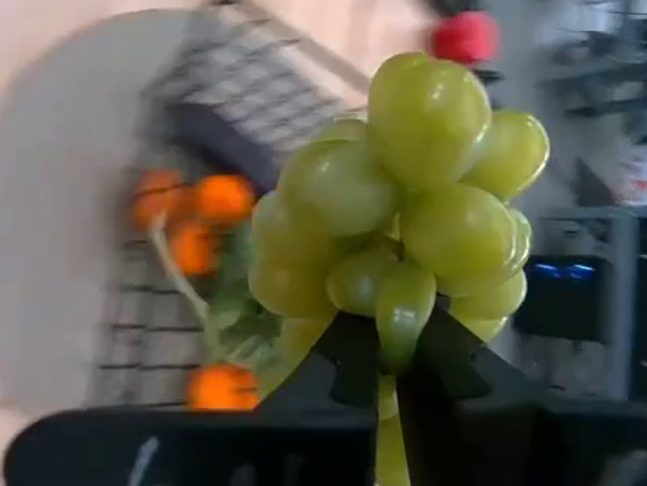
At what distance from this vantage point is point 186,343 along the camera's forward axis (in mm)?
385

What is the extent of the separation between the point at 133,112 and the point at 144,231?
8.9 cm

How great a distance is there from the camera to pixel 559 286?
9.731ft

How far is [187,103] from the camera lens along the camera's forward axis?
1.177 feet

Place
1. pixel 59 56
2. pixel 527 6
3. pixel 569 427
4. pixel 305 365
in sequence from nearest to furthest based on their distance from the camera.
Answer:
pixel 569 427
pixel 305 365
pixel 59 56
pixel 527 6

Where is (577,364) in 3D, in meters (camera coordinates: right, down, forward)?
(1.484, 0.711, 2.769)

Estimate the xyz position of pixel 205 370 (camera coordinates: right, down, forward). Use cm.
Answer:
(-9.3, 9.9, 36.9)

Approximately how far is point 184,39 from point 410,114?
35.0 cm

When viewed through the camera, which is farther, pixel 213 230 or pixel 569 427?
pixel 213 230

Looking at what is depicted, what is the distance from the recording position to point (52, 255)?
30.9 cm

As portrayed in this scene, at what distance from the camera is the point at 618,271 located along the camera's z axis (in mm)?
2832

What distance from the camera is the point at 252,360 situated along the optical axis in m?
0.377

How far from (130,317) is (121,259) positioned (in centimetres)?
4.4

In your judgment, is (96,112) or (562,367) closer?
(96,112)

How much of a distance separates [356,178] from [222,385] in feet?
1.034

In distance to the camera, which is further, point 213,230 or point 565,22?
point 565,22

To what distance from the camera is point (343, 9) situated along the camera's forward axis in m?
0.528

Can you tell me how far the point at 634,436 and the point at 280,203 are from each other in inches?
3.05

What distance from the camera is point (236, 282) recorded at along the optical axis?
370mm

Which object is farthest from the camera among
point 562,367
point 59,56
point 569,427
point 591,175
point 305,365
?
point 591,175

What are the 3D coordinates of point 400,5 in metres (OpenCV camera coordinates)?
(0.100, -0.310, 0.611)

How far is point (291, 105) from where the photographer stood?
1.520 ft

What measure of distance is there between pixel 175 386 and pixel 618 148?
3.730m
